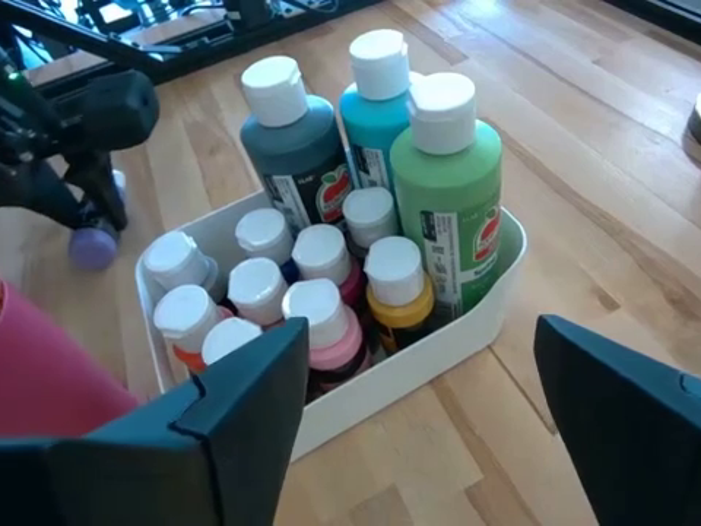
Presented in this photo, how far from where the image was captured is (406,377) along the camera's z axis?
26.6cm

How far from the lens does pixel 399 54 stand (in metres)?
0.214

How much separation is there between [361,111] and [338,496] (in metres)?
0.202

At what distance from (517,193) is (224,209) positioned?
8.70 inches

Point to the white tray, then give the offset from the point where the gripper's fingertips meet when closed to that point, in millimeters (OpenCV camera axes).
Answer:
[468, 329], offset (46, 19, 151)

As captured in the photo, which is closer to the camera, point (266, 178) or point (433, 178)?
point (433, 178)

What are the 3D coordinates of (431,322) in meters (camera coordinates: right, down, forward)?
(0.043, 0.031, 0.252)

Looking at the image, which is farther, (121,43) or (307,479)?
(121,43)

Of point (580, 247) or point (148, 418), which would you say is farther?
point (580, 247)

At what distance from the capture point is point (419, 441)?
26.8 centimetres

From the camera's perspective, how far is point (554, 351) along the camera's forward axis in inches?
3.75

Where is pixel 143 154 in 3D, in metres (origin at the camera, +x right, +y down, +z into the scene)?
(-0.213, -0.113, 0.510)

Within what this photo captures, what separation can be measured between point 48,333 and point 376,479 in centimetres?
18.5

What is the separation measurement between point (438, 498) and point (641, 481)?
20.0 centimetres

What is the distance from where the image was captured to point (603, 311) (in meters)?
0.290

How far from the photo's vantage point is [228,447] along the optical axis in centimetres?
6.4

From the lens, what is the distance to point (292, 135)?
0.771 feet

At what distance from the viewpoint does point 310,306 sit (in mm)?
215
